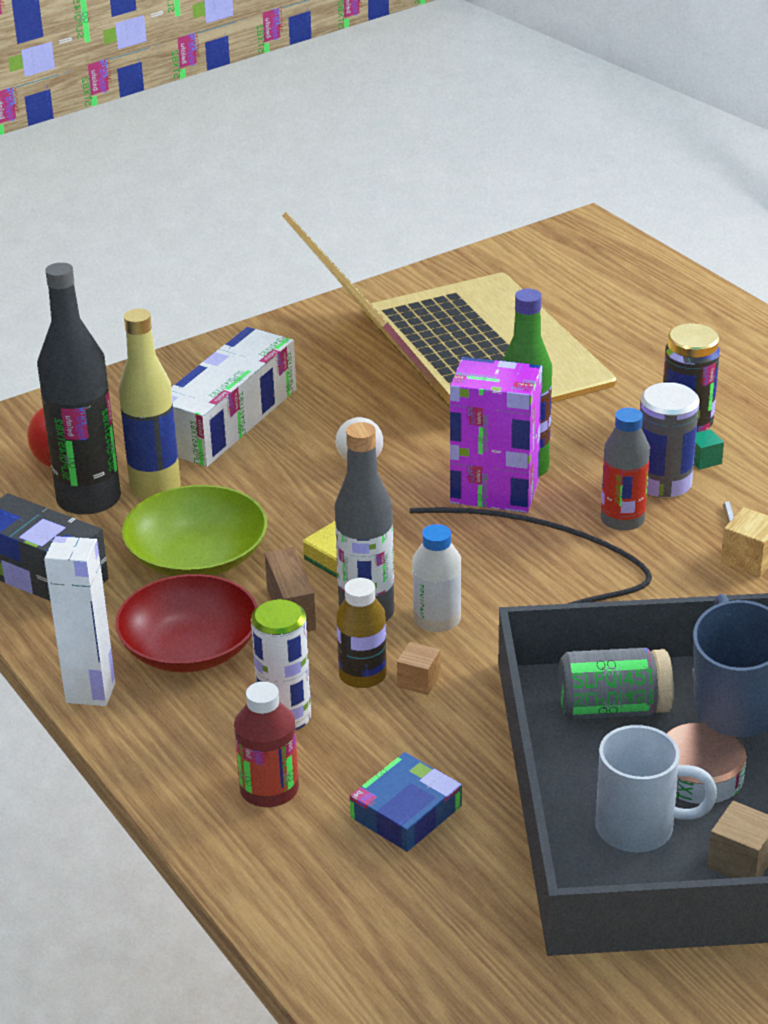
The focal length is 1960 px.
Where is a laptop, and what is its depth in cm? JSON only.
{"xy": [468, 330], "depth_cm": 258.4}
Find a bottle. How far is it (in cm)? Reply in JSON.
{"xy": [436, 581], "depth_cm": 205.1}
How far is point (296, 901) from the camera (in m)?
1.777
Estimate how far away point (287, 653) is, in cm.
190.0
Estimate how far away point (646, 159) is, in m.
4.830
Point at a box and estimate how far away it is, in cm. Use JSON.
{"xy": [405, 801], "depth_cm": 183.7}
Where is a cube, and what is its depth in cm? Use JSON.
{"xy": [746, 542], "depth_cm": 214.2}
